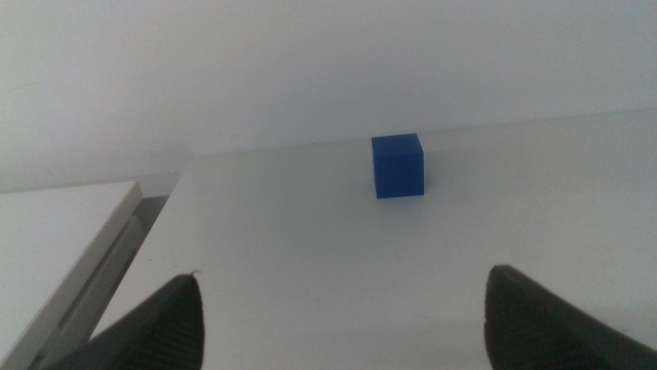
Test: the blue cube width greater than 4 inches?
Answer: no
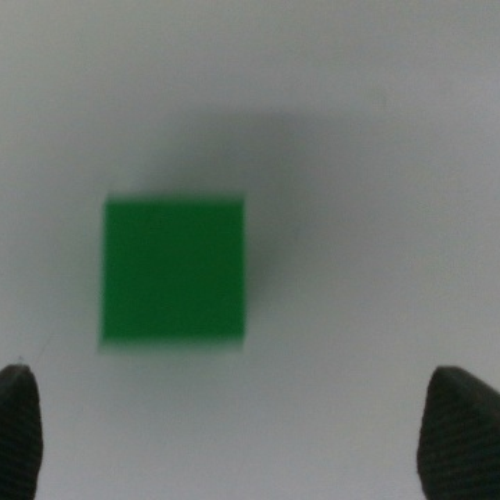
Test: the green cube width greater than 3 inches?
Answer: no
